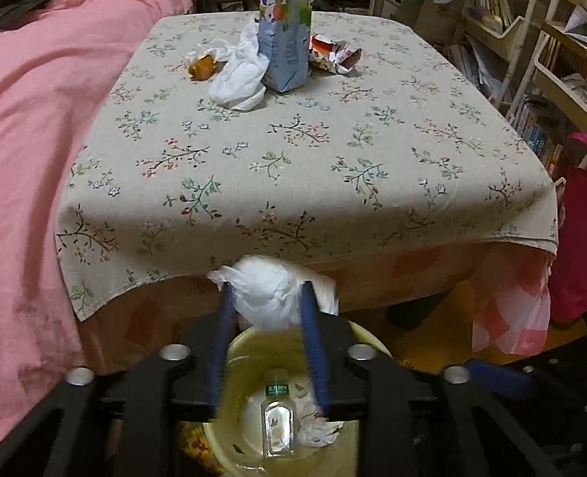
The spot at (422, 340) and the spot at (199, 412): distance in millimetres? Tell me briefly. ~642 mm
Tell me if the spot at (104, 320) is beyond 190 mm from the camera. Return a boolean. true
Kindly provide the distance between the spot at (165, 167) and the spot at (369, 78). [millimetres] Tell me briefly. roughly 280 mm
